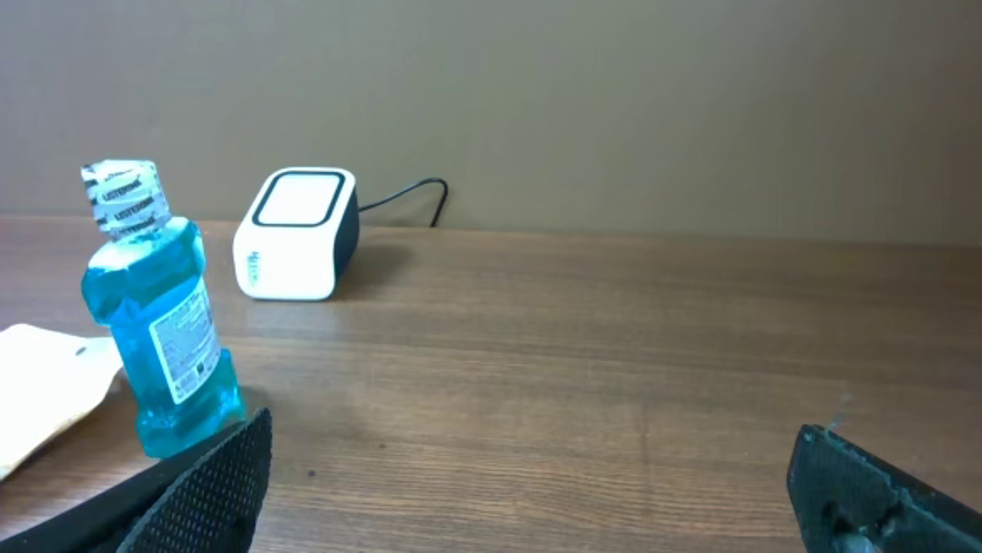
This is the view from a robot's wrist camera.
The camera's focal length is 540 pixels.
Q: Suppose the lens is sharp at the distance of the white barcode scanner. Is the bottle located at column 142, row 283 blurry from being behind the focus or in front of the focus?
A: In front of the focus.
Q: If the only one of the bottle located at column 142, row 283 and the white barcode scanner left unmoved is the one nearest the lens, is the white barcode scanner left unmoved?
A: No.
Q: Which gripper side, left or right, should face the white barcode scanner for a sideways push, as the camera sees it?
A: Left.
